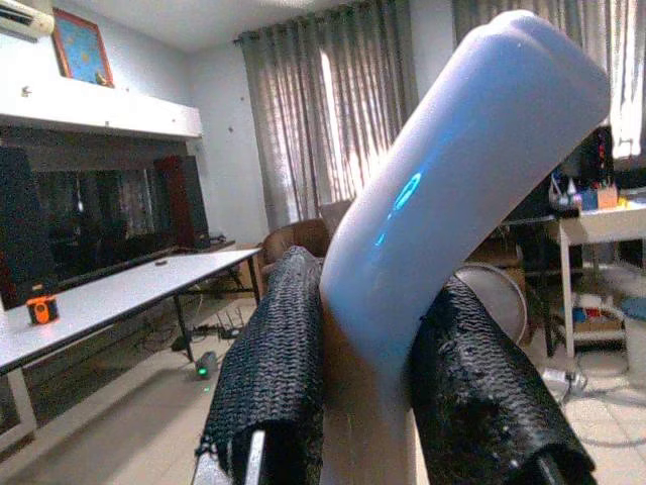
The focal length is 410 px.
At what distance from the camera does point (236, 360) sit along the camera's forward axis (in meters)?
0.06

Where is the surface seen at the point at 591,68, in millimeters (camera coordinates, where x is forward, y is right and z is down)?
(65, 42, -27)

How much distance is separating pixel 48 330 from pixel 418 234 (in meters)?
1.26

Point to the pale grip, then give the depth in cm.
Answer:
(444, 202), 6.6 cm

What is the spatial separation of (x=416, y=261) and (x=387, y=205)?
0.01 m

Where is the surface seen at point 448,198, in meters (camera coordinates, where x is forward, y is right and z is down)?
(0.066, 0.020, -0.006)

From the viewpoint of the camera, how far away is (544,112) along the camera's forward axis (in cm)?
6.3

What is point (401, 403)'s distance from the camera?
0.252 ft

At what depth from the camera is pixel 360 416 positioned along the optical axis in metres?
0.08

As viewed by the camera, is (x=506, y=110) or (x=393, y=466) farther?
(x=393, y=466)

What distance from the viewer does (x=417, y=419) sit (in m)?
0.07

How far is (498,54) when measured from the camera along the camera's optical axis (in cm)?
6.4

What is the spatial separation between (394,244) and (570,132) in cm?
3.3

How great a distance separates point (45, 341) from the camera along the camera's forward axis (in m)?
1.00

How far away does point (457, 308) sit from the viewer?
7.0 centimetres

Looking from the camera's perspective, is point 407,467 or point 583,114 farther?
point 407,467

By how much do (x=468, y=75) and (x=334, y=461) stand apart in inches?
3.02
